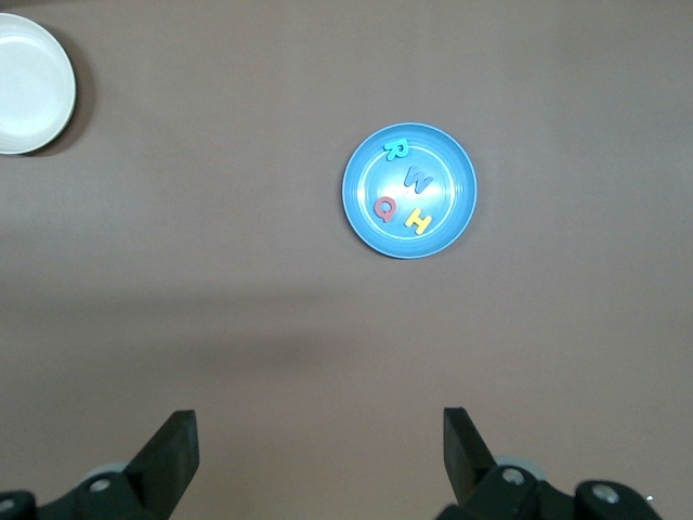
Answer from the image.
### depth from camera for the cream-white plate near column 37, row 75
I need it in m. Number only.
0.623

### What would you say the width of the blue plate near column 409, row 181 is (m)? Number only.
0.196

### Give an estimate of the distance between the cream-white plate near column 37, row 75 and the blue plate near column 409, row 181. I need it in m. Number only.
0.581

